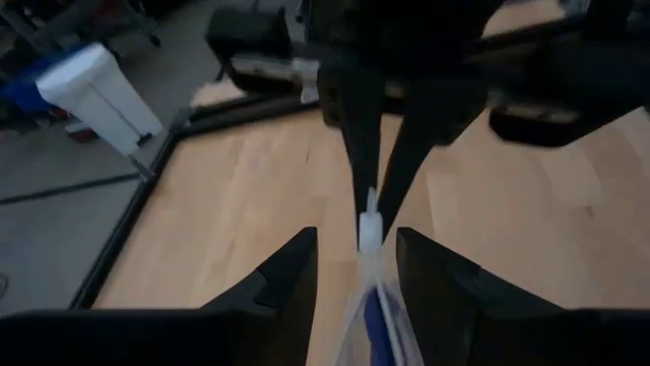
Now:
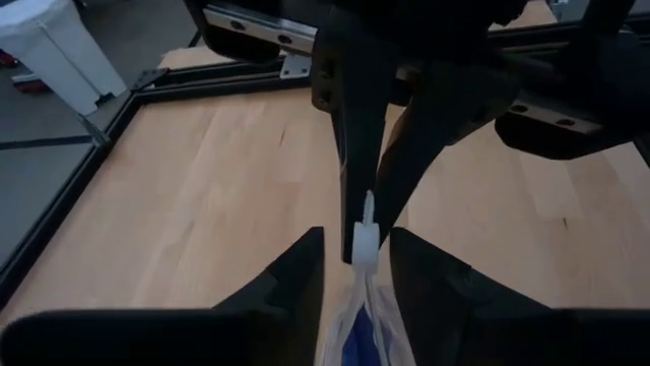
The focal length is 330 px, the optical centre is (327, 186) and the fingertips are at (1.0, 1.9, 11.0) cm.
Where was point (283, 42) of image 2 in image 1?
[295, 79]
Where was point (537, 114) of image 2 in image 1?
[521, 111]
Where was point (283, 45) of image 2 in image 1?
[296, 81]
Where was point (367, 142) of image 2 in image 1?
[366, 149]
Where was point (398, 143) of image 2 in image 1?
[396, 151]
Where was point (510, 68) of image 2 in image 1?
[485, 77]
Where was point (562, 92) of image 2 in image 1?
[535, 92]
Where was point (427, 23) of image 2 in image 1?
[410, 54]
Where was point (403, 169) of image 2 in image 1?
[402, 171]
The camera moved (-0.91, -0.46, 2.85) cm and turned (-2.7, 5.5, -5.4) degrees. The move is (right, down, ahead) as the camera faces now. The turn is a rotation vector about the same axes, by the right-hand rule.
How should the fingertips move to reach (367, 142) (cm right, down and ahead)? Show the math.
Match in image 1: (366, 149)
Lens distortion: small
Corrected for the turn = (366, 149) rotated by (2.7, -5.5, 5.4) degrees = (338, 136)
Disparity in x = 338 - 367 = -29 px
Pixels from centre = 338 - 327 = 11 px
Depth = (focal length * move right - pixels from centre * move ahead) / disparity = (330 * (-0.91) - 11 * 2.85) / (-29) = (-300.3 - 31.35) / (-29) = -331.65 / (-29) = 11.4 cm
Right of the camera = (x - centre x) * depth / focal length = (367 - 327) * 11.4 / 330 = 1.4 cm
Down from the camera = (y - centre y) * depth / focal length = (142 - 186) * 11.4 / 330 = -1.5 cm
Offset = (right, down, depth) - fingertips = (1.4, -1.5, 11.4) - (1.0, 1.9, 11.0) = (0.4, -3.4, 0.4) cm
Would the fingertips close on that exact spot? no
